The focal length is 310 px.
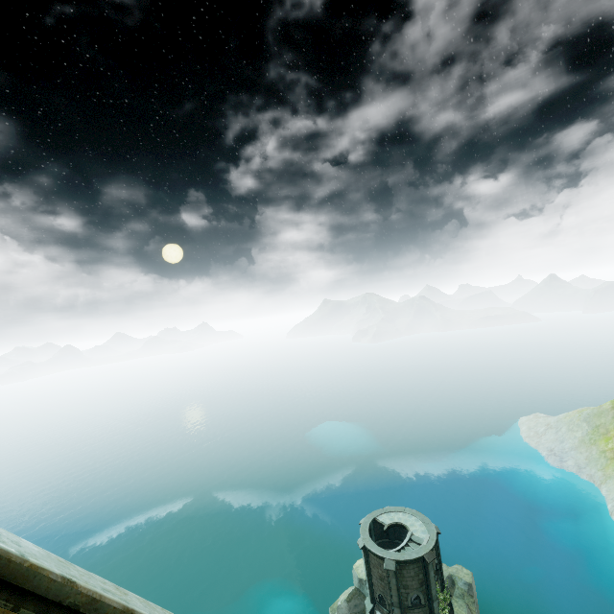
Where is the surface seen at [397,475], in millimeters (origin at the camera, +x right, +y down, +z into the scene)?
(22185, 41201, 75125)

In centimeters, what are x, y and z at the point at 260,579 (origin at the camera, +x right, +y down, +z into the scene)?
(-733, 4301, 4838)

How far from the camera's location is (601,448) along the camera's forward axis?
5638 centimetres

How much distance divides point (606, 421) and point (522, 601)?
3838 centimetres

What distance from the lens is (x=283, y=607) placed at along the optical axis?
1626 inches

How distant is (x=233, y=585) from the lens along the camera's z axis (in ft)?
169

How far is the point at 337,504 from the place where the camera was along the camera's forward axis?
7219cm

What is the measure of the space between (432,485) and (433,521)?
388 inches

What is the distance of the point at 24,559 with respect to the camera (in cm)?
290

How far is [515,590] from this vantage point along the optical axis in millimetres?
41438

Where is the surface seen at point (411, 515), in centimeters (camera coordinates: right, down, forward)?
(1032, 2069, 3044)

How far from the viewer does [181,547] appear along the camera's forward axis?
213 feet

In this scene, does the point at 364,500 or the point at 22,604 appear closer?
the point at 22,604

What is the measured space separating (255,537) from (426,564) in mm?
51630

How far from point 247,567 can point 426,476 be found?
138 ft

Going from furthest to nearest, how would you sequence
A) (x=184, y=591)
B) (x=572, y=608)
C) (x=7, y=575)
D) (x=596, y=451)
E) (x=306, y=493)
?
(x=306, y=493)
(x=596, y=451)
(x=184, y=591)
(x=572, y=608)
(x=7, y=575)

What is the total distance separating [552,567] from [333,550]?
34407 millimetres

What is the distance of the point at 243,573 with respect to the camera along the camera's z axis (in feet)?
184

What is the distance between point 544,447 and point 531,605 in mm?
34449

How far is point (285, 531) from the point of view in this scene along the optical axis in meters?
67.1

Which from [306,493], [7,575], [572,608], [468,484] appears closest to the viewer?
[7,575]

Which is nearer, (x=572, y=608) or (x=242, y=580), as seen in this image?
(x=572, y=608)

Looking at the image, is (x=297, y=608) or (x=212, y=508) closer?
(x=297, y=608)
